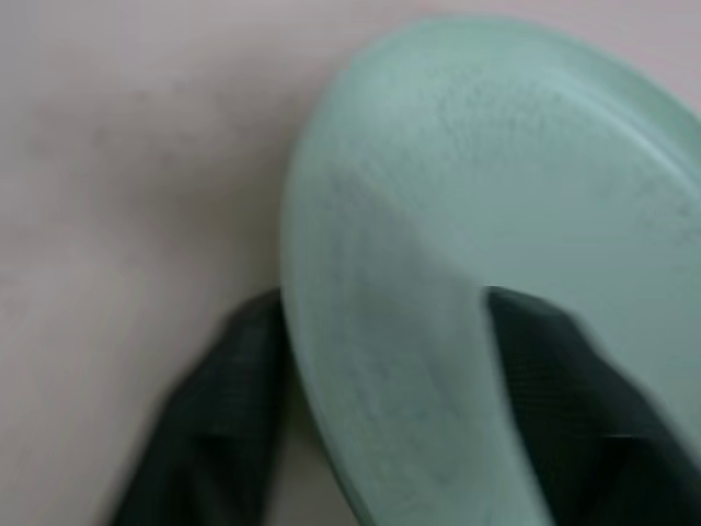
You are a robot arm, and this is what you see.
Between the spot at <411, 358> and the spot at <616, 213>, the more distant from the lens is the spot at <616, 213>.
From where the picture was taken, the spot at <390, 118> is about 0.13m away.
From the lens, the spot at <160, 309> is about 0.09m away.
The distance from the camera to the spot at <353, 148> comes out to 0.12m.
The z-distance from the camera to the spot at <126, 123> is 0.11m.
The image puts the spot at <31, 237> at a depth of 0.09m.
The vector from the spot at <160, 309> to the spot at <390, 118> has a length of 0.08m.
